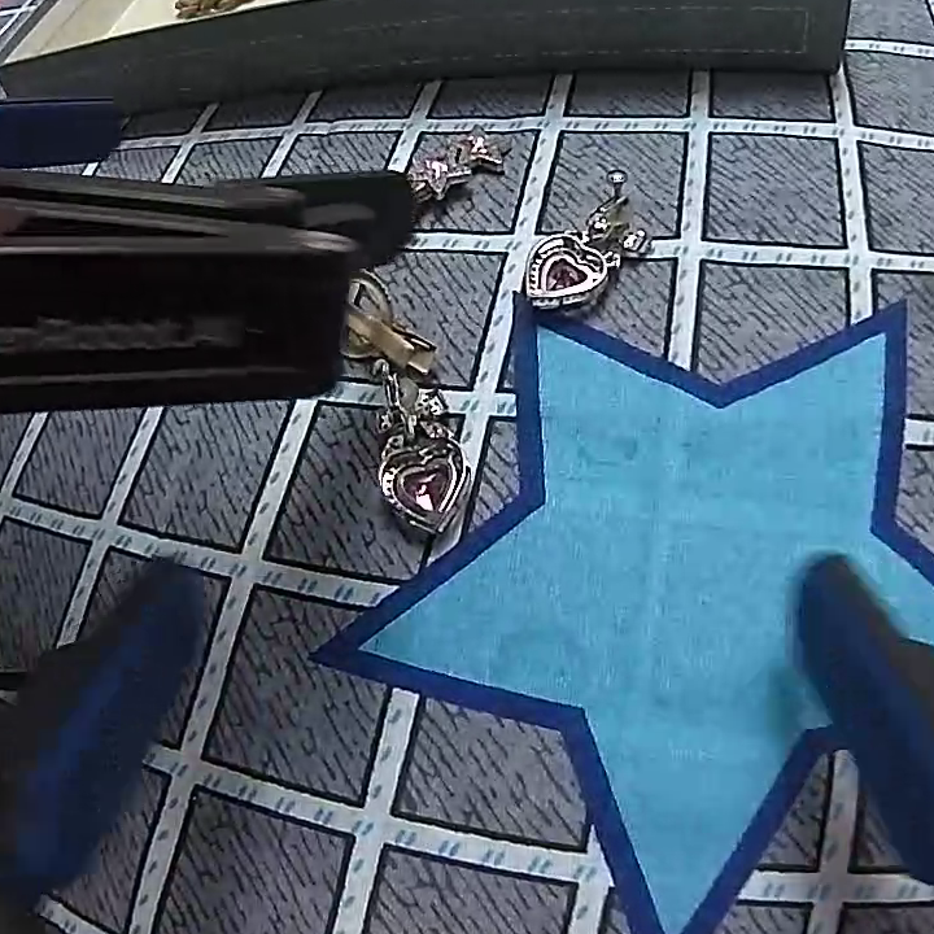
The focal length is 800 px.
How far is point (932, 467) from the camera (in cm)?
13.7
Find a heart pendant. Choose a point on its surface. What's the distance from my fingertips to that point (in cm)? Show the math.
Where the fingertips would meet: pixel (500, 569), depth ≈ 12.9 cm
Heart pendant: pixel (424, 479), depth ≈ 15.3 cm
Ahead = object depth − fingertip depth = 15.3 − 12.9 = 2.4 cm
Right of the fingertips ≈ -1.4 cm
Down from the fingertips ≈ -1.1 cm
Total distance = √(ahead² + right² + down²) = √(2.4² + (-1.4)² + (-1.1)²) = 3.0 cm
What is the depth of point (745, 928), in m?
0.10
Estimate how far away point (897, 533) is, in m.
0.13
